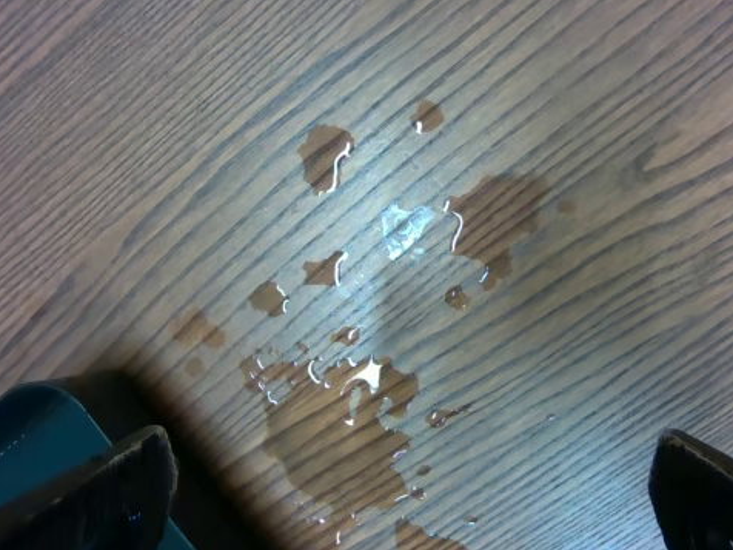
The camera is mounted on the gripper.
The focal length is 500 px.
Question: Estimate the real-world distance between pixel x=385, y=119 and pixel x=539, y=90. Give it in cm. A rough figure will do. Reply in plain English.
Answer: I get 7 cm.

Question: Depth estimate for pixel x=50, y=22, please. Give it in cm. A rough figure will do. Reply in plain English.
Answer: 24 cm.

Question: How far from the camera would you say pixel x=282, y=307 is, in cm? A rough figure will do. Reply in plain English.
Answer: Roughly 24 cm.

